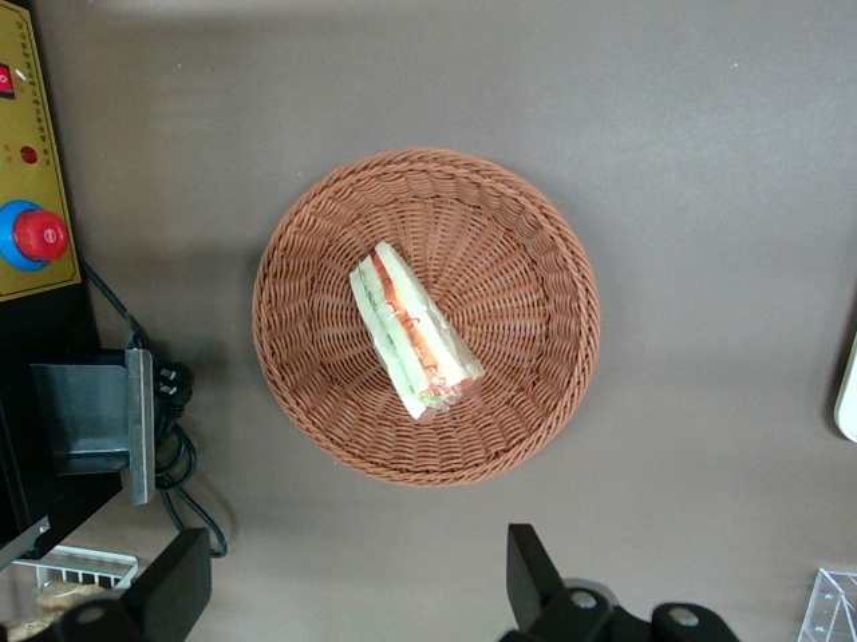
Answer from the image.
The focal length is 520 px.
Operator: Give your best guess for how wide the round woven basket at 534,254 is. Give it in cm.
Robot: 29.3 centimeters
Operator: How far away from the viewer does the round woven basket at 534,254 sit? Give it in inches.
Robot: That's 17.6 inches.
